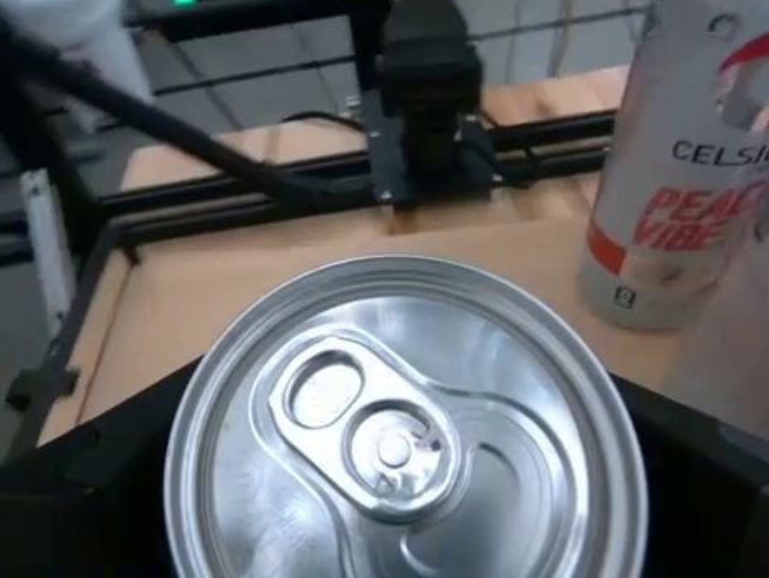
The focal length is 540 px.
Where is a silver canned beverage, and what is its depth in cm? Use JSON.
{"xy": [404, 438], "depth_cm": 6.9}
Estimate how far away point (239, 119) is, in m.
2.380
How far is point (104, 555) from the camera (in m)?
0.062
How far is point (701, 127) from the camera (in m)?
0.179
